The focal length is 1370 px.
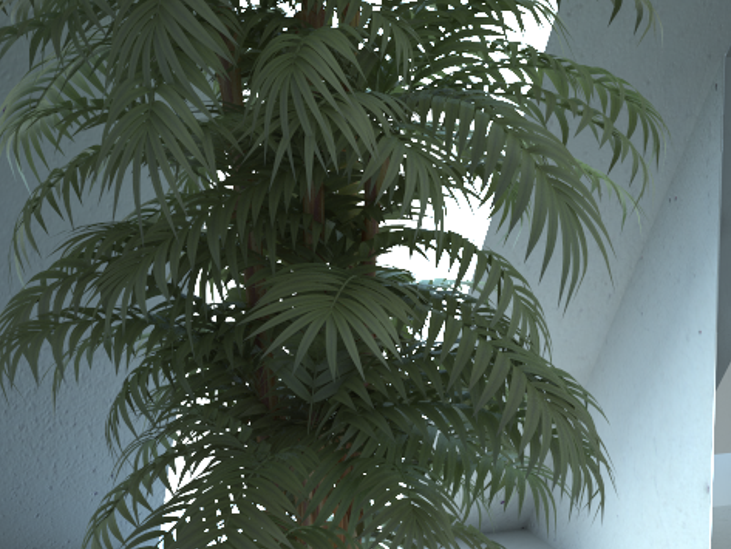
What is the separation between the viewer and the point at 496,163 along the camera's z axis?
1.63 meters

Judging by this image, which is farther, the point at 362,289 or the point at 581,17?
the point at 581,17

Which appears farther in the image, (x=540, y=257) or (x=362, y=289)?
(x=540, y=257)

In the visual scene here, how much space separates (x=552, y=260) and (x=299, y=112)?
6.46 feet

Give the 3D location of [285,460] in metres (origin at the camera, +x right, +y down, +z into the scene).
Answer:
(-0.09, 0.22, 1.61)

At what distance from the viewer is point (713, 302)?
3.06 m

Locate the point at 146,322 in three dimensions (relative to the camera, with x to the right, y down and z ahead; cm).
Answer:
(-27, 6, 173)

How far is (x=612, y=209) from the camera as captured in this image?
3.24m

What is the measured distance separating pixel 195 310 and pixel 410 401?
0.31 m

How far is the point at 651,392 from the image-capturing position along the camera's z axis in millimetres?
3346

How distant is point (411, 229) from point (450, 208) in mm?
1663

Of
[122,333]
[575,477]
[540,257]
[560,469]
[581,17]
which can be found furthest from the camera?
[540,257]

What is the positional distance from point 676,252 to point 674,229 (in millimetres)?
55

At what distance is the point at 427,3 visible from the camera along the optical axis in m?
1.83

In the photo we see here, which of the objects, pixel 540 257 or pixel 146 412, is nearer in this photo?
pixel 146 412

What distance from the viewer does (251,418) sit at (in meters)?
1.86

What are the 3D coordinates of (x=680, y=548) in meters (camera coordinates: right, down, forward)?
(0.75, 0.66, 3.24)

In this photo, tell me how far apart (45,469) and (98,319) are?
175cm

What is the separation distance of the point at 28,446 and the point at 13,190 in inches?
30.7

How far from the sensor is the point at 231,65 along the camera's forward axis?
183 centimetres

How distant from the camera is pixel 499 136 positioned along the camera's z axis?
4.90 ft

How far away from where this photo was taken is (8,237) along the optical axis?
2.85m

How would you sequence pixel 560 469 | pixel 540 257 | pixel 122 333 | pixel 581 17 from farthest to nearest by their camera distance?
pixel 540 257 → pixel 581 17 → pixel 122 333 → pixel 560 469
